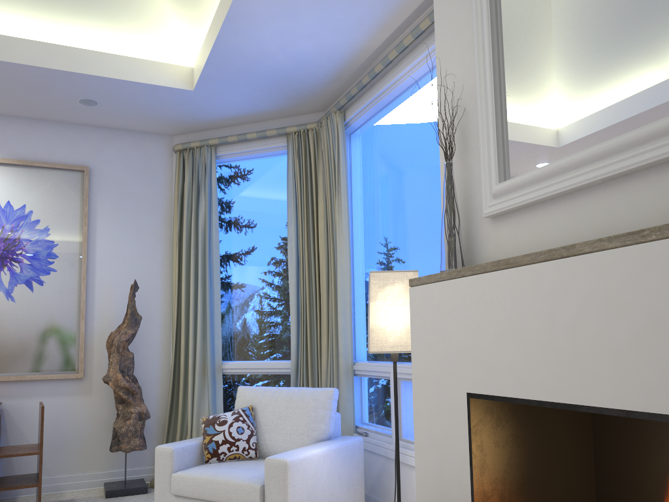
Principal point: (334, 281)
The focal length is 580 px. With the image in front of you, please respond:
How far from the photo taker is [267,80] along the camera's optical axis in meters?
3.46

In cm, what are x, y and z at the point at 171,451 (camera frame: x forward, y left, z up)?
(274, 77, -81)

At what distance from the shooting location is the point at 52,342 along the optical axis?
3853 millimetres

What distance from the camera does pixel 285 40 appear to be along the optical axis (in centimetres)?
301

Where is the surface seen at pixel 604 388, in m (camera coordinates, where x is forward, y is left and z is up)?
(1.20, -0.56, -0.22)

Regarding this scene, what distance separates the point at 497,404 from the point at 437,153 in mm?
1505

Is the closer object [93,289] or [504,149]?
[504,149]

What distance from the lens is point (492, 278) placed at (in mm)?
1535

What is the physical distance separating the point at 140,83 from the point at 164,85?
135 millimetres

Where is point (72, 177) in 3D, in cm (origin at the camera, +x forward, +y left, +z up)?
(401, 182, 73)

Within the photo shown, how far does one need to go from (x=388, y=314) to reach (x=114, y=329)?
251 cm

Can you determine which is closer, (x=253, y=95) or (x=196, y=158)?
(x=253, y=95)

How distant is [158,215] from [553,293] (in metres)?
3.44

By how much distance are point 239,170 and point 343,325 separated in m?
1.50

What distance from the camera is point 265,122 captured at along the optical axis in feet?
13.4

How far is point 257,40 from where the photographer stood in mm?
3001

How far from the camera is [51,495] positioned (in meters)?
3.69

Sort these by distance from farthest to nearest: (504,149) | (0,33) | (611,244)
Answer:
1. (0,33)
2. (504,149)
3. (611,244)

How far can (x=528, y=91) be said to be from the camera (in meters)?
1.56

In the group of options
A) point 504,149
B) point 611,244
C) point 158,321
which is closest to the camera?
point 611,244

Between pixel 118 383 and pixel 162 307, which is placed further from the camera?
pixel 162 307

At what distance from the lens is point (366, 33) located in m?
2.96

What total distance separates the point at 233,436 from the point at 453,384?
156cm
